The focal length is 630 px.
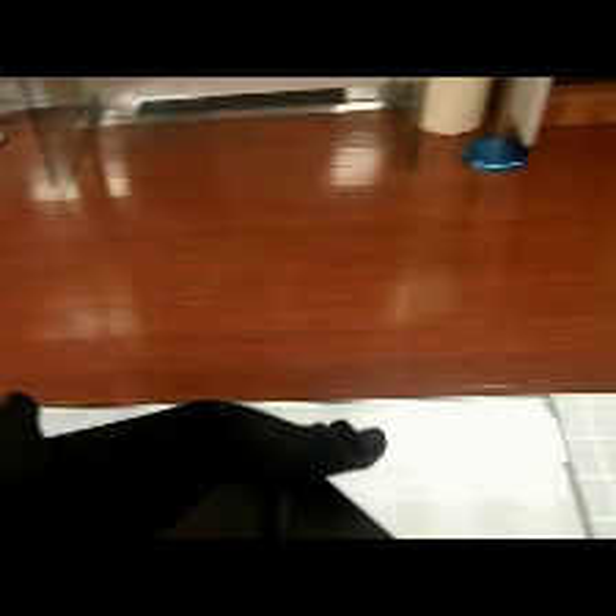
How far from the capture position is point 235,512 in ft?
0.47

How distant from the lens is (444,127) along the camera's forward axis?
0.84m

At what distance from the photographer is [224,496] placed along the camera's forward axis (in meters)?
0.15
